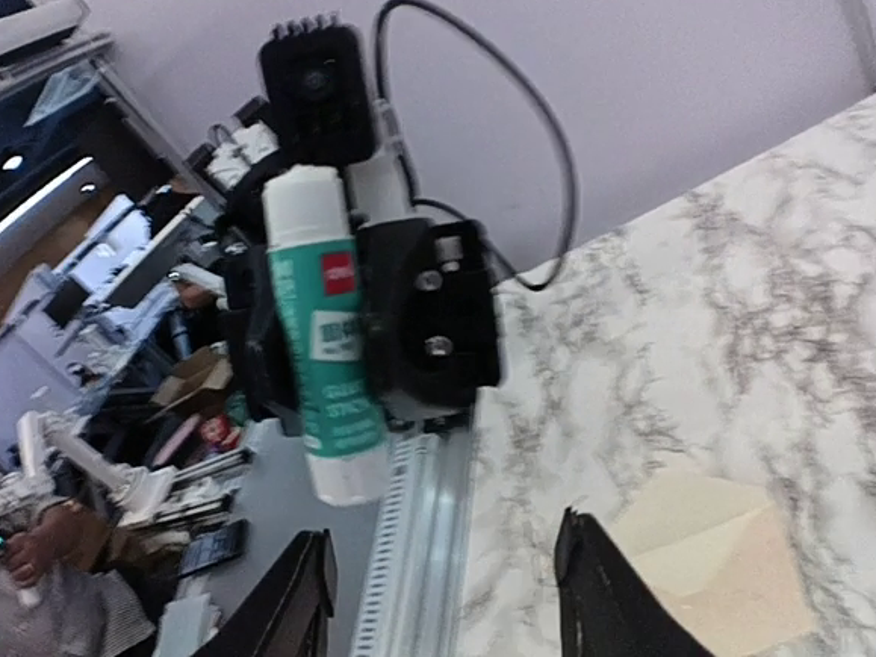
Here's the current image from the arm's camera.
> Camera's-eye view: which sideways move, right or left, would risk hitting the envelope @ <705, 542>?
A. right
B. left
A
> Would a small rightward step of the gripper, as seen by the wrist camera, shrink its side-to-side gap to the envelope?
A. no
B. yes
B
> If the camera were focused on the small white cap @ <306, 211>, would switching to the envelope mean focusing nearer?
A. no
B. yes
A
